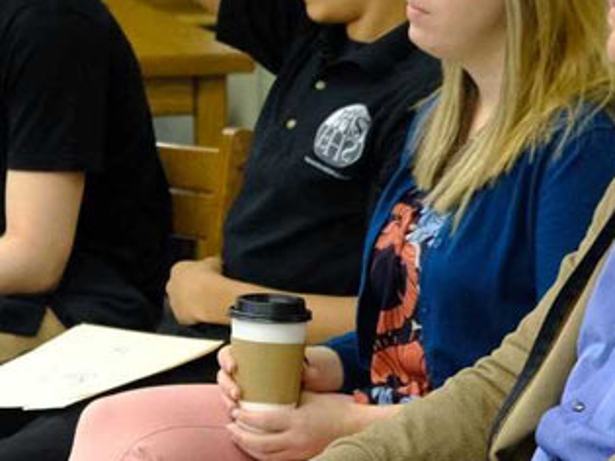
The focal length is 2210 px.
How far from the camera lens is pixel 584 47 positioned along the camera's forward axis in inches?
86.7

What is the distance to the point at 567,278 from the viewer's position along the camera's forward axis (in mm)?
1934

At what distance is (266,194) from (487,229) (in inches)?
17.8

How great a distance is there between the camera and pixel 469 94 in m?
2.28

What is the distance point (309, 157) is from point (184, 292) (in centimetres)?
23

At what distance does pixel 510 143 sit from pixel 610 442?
445 millimetres

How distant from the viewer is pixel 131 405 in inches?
86.7

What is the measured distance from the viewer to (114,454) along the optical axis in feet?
7.09

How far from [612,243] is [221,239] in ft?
3.04

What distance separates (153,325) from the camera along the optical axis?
2.76 m

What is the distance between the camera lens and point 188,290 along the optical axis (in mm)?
2591

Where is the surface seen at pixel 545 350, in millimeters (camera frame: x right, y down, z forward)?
(205, 104, 1939)

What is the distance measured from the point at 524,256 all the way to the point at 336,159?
0.38 meters

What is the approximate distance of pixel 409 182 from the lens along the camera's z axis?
231cm

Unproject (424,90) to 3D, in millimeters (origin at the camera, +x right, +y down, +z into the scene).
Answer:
(128, -154, 2448)

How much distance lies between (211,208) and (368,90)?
39 cm

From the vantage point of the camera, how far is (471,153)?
2.20 metres

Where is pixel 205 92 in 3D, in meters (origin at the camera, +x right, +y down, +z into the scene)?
(-0.18, -0.25, 4.00)
